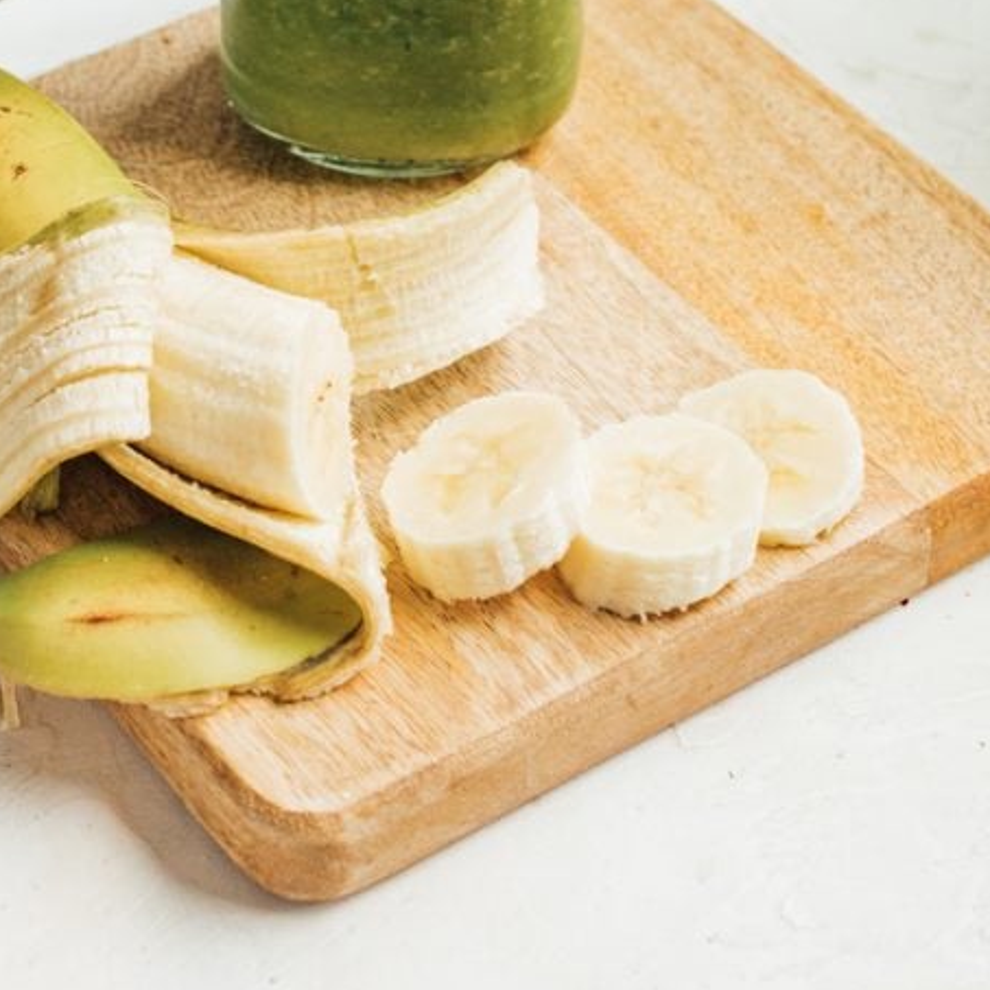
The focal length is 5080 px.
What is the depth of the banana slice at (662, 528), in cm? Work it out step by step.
Endpoints: (654, 414), (654, 619)
Real size ≈ 4.3 cm
Size in the image = 619 - 414 = 205 px
Distance = focal length * real size / size in the image = 5080 * 4.3 / 205 = 106.6 cm
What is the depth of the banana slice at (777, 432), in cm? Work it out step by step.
Endpoints: (737, 374), (833, 532)
Real size ≈ 3.9 cm
Size in the image = sqrt((833 - 737)^2 + (532 - 374)^2) = 185 px
Distance = focal length * real size / size in the image = 5080 * 3.9 / 185 = 107.1 cm
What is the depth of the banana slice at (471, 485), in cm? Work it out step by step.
Endpoints: (484, 397), (484, 602)
Real size ≈ 4.3 cm
Size in the image = 602 - 397 = 205 px
Distance = focal length * real size / size in the image = 5080 * 4.3 / 205 = 106.6 cm
